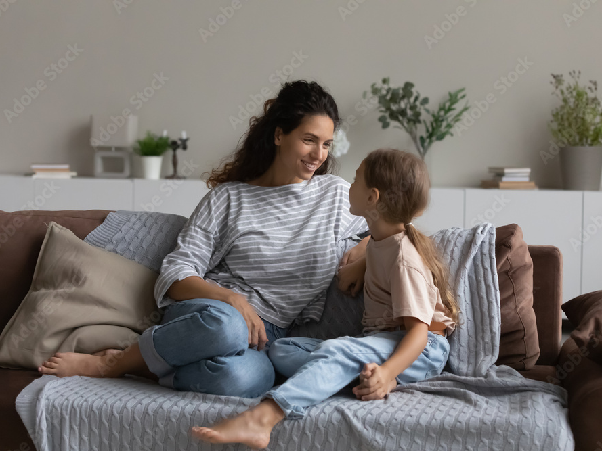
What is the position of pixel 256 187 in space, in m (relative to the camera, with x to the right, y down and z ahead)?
(-0.14, -0.12, 1.98)

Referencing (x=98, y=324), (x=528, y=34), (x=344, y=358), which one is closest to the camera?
(x=344, y=358)

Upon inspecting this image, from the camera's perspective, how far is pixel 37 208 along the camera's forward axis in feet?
12.4

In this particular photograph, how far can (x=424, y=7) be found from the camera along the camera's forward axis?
387 centimetres

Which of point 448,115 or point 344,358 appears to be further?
point 448,115

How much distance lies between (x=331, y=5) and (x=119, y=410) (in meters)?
3.17

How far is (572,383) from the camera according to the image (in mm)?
1483

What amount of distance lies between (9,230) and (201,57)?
240 cm

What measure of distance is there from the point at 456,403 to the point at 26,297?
4.15 ft

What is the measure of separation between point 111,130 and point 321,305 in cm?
270

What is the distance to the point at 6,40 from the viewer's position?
4186 millimetres

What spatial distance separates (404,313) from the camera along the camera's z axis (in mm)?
1506

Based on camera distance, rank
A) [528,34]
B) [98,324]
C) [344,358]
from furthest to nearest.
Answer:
[528,34] > [98,324] > [344,358]

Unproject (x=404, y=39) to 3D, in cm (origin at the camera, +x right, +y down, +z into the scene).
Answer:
(66, -119, 391)

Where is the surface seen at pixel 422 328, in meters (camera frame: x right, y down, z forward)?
(0.30, 0.26, 1.52)

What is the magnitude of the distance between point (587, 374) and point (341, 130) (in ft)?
8.71

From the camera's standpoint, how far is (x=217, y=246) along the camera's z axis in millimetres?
1903

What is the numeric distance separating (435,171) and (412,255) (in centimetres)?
250

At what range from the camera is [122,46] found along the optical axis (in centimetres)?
411

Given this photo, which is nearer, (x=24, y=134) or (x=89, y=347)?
(x=89, y=347)

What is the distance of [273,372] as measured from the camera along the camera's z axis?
5.29 feet

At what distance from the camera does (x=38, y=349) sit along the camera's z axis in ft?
5.58

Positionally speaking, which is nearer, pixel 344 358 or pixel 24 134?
pixel 344 358
